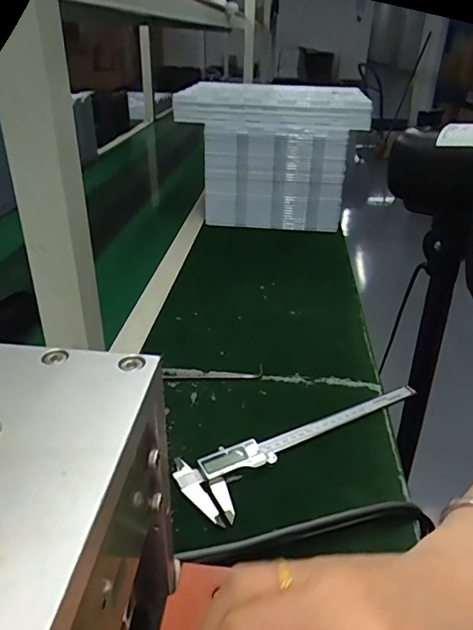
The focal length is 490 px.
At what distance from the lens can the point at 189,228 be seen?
1.031 metres

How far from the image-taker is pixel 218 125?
91.8 cm

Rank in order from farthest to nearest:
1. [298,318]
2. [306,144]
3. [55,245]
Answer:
[306,144] > [298,318] > [55,245]

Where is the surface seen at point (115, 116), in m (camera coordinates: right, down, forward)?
(-0.450, -0.739, 1.808)

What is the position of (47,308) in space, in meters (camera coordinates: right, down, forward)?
(-0.163, -0.006, 0.419)

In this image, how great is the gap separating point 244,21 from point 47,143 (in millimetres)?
1777

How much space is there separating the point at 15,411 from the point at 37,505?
0.135ft

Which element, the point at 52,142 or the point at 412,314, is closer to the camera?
the point at 52,142

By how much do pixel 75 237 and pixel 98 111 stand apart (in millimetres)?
1568

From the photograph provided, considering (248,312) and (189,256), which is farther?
(189,256)

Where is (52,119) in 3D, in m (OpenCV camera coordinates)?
(-0.131, -0.139, 0.345)

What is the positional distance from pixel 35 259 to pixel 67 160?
8.6 cm

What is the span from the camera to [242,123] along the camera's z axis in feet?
2.996

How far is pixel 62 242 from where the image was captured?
39.2 centimetres

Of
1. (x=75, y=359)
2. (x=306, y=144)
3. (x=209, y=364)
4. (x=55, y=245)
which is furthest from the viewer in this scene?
(x=306, y=144)

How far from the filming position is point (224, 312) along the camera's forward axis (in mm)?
727

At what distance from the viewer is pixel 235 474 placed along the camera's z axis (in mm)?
443

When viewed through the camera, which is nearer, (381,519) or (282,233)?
(381,519)

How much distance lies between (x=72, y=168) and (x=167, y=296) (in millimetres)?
360

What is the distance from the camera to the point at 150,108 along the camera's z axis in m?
2.167

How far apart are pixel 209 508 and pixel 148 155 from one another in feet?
6.962

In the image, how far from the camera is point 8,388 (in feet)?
0.552

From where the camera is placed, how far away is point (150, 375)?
0.177 m
